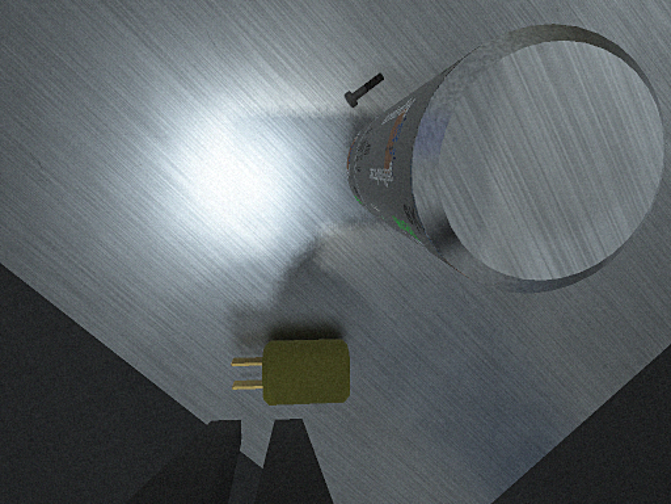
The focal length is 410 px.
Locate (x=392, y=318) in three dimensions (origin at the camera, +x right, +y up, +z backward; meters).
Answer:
(0.031, -0.036, -0.227)

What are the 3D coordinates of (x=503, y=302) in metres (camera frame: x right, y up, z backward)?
(0.093, -0.028, -0.230)

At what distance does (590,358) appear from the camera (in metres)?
0.241

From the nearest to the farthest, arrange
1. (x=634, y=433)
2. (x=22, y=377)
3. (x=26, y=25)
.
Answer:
(x=26, y=25) → (x=22, y=377) → (x=634, y=433)

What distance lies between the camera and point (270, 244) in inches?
8.41

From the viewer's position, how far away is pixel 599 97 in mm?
78

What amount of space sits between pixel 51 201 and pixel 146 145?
0.177ft

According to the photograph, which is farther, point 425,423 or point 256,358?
point 425,423

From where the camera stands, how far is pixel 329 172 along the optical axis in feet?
0.684

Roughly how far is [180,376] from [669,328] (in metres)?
0.279

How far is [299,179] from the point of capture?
0.208 meters

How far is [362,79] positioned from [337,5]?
34mm

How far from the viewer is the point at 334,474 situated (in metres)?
0.243

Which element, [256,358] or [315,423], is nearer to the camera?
[256,358]

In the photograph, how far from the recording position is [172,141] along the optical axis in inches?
7.87

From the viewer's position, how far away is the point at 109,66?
19.1 centimetres

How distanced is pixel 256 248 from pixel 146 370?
0.293ft
